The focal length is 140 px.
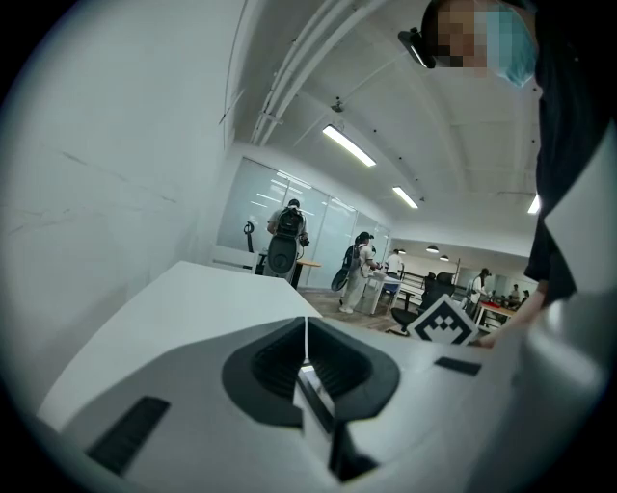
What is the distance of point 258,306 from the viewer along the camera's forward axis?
18.04 inches

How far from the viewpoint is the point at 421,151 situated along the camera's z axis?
2340 mm

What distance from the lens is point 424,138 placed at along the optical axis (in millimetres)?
1975

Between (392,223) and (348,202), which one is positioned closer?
(348,202)

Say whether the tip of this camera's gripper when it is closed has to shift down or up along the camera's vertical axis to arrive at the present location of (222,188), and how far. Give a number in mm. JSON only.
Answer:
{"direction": "up", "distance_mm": 1049}

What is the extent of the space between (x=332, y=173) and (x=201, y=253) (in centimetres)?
323.9

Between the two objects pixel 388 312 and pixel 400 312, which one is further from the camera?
pixel 388 312

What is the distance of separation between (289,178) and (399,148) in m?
2.553

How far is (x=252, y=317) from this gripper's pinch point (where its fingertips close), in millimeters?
354

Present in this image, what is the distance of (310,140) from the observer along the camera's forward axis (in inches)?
110.83

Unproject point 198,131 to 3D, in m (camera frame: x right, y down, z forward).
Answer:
(-0.800, -0.848, 0.748)

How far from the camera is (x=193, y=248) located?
1638 mm

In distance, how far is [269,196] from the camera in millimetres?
2664

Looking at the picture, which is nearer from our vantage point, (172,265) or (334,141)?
(172,265)

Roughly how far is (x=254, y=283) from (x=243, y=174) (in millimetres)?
2419

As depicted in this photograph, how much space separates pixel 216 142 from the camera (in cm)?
126.0

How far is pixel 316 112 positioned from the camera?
2057 millimetres

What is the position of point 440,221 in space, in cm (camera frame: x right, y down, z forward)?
(415.4, -77.0, 359.0)

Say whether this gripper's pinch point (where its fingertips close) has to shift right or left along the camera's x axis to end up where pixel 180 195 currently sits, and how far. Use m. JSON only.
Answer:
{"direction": "left", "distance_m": 0.994}

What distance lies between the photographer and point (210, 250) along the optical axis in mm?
868

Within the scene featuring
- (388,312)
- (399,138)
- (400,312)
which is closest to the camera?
(400,312)

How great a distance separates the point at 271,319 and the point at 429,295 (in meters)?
2.200

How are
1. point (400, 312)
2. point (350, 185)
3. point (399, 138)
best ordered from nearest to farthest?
point (400, 312) < point (399, 138) < point (350, 185)

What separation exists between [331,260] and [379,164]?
265.5 cm

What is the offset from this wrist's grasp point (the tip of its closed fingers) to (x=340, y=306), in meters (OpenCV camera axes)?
(0.616, 1.071, 2.447)

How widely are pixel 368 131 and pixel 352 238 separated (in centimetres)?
258.1

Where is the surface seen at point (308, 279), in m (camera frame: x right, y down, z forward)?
(0.019, 0.787, 3.372)
